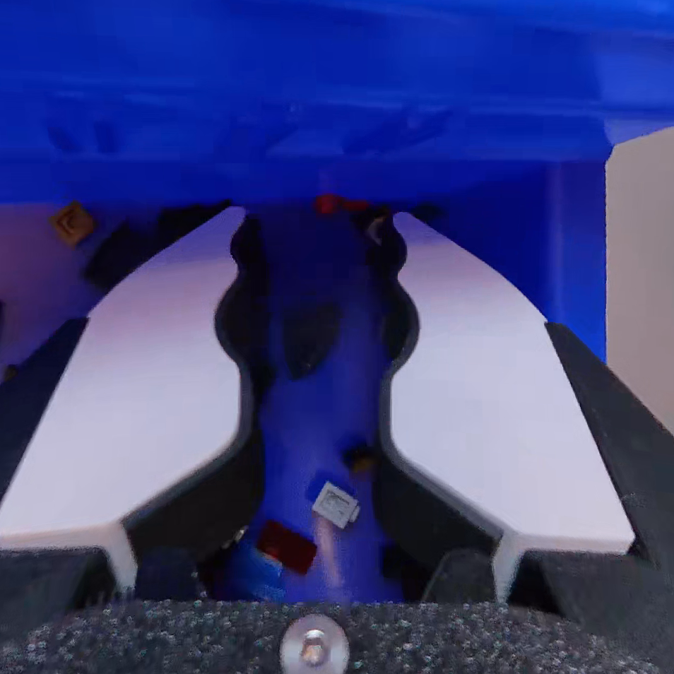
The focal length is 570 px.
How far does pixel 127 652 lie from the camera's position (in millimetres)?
53

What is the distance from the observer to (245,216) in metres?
0.117

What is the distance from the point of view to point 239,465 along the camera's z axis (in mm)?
73

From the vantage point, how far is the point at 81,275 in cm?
13.3

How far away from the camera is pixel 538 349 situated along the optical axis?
90 millimetres

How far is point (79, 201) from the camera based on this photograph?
0.410 ft

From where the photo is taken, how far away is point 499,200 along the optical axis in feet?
0.431

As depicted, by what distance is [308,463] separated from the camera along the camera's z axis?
163 millimetres

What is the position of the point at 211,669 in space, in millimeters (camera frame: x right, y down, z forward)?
(-11, 27, 52)

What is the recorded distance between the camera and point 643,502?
7.0 cm
